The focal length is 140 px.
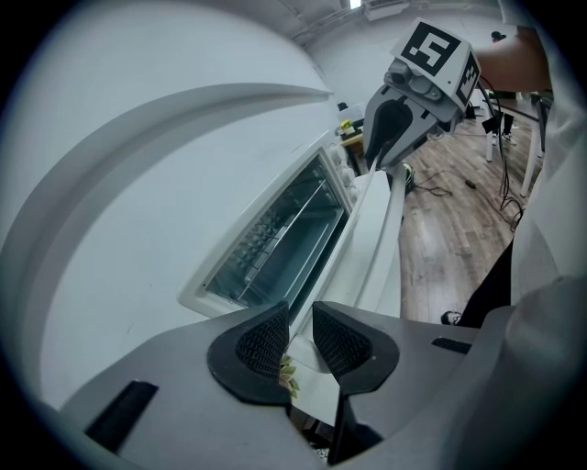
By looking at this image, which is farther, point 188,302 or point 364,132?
point 364,132

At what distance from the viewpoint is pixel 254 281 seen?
0.377 meters

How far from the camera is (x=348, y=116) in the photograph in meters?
1.905

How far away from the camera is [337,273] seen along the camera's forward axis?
0.342 metres

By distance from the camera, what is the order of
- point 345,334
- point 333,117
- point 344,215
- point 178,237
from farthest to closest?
1. point 333,117
2. point 178,237
3. point 344,215
4. point 345,334

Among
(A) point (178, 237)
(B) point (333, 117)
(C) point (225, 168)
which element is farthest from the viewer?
(B) point (333, 117)

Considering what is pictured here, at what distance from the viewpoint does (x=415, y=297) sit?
0.705 metres

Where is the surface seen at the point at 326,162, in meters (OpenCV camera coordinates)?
(0.066, -0.156, 0.282)

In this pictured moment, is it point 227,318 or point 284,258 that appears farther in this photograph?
point 284,258

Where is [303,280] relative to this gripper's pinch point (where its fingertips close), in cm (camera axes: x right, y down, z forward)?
(0.5, 4.4, 17.3)

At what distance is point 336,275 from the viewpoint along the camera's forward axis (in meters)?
0.339

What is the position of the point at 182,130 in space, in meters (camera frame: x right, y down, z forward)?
(-0.515, -0.468, 0.434)

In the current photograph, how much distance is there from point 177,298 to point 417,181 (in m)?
2.048

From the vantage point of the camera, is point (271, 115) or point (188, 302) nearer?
point (188, 302)

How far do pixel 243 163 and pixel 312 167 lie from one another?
56.3 centimetres

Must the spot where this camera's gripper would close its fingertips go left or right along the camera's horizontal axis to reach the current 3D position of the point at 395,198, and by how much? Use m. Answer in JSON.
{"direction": "right", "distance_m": 0.120}

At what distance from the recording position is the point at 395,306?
21.7 centimetres

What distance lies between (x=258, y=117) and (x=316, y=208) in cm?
91.6

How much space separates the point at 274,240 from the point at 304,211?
13.7cm

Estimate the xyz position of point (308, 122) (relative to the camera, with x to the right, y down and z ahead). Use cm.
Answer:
(14.3, -136.4, 142.8)

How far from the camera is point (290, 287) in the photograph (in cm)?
29.0

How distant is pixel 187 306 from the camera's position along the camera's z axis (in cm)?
12.4

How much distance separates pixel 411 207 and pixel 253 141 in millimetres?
1497

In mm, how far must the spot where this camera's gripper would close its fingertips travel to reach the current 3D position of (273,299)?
209

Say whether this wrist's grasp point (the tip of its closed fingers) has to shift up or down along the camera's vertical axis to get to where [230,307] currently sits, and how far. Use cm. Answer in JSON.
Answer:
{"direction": "down", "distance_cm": 4.8}

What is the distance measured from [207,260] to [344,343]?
0.500ft

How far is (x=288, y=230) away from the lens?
1.496 ft
